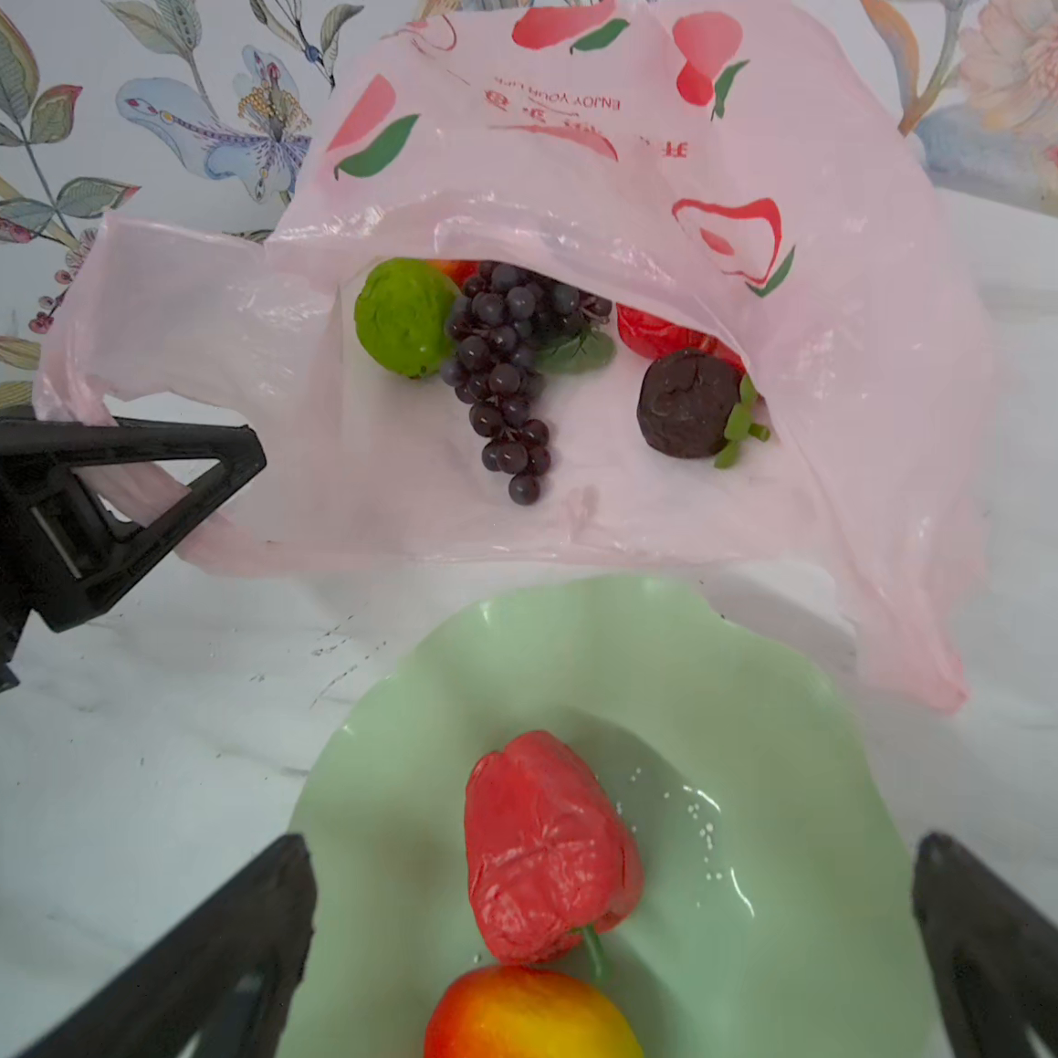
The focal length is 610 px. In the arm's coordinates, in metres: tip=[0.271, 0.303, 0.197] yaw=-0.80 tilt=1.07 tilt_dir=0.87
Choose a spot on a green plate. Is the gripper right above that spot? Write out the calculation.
Green plate: pixel (799, 722)
Spot straight below the gripper: (684, 922)
Offset right in the image ≈ 0.050 m
Offset up in the image ≈ 0.056 m
Image right, in the arm's axes = (cos(yaw), sin(yaw)) = (cos(-0.80), sin(-0.80)) = (0.697, -0.717)
Image up, in the arm's axes = (-sin(yaw), cos(yaw)) = (0.717, 0.697)
Move = offset right × image right + offset up × image up = 0.050 × (0.697, -0.717) + 0.056 × (0.717, 0.697) = (0.075, 0.003) m
Target = tip + move = (0.271, 0.303) + (0.075, 0.003) = (0.346, 0.306) m
Distance to move = √(0.075² + 0.003²) = 0.075 m
Lined up (within 0.02 m)? 0.075 ≥ 0.02, so no
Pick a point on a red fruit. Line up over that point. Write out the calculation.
Red fruit: pixel (548, 844)
Spot straight below the gripper: (684, 922)
Offset right in the image ≈ -0.043 m
Offset up in the image ≈ 0.021 m
Image right, in the arm's axes = (cos(yaw), sin(yaw)) = (cos(-0.80), sin(-0.80)) = (0.697, -0.717)
Image up, in the arm's axes = (-sin(yaw), cos(yaw)) = (0.717, 0.697)
Move = offset right × image right + offset up × image up = -0.043 × (0.697, -0.717) + 0.021 × (0.717, 0.697) = (-0.015, 0.045) m
Target = tip + move = (0.271, 0.303) + (-0.015, 0.045) = (0.256, 0.348) m
Distance to move = √((-0.015)² + 0.045²) = 0.047 m
Already lined up (within 0.02 m)? 0.047 ≥ 0.02, so no
